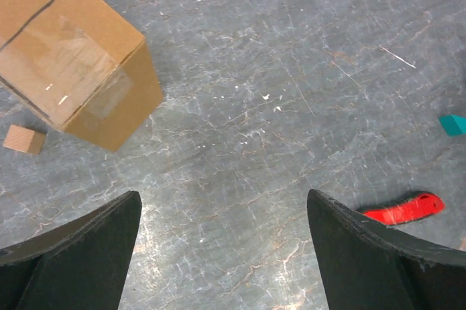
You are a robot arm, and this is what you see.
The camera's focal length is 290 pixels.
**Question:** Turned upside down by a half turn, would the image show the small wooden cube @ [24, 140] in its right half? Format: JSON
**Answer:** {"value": "yes"}

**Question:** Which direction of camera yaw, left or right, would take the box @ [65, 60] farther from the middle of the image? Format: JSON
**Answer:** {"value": "right"}

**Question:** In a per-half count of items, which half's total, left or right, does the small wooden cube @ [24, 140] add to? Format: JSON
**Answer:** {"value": "left"}

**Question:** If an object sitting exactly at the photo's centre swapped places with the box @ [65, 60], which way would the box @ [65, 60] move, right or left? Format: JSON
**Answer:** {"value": "right"}

